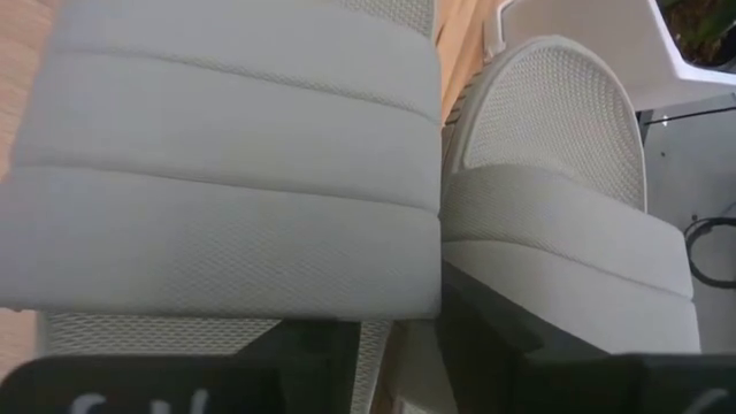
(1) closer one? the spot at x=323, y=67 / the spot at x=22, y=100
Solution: The spot at x=323, y=67.
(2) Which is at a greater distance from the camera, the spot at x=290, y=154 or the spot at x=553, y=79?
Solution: The spot at x=553, y=79.
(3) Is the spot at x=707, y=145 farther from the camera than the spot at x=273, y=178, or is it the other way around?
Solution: The spot at x=707, y=145.
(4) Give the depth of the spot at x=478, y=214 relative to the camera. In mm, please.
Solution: 104 mm.
